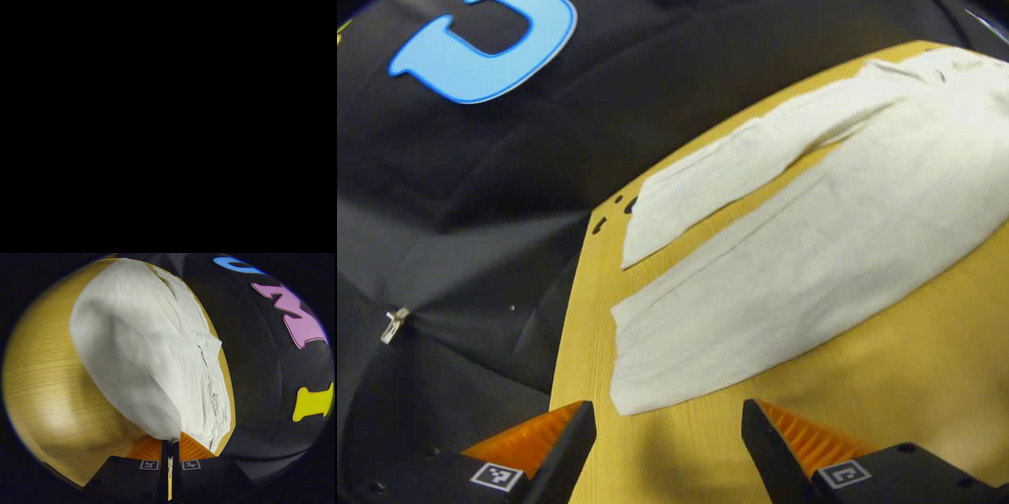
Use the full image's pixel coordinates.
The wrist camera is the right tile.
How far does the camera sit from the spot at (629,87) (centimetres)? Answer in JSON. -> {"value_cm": 43.9}
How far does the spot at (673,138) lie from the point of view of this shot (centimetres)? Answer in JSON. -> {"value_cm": 55.5}
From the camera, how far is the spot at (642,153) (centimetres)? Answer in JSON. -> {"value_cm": 56.5}
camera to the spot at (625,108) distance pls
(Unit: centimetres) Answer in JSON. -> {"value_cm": 47.4}
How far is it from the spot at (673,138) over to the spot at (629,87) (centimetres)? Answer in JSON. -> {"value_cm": 15.1}
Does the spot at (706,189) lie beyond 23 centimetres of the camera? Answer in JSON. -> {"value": true}
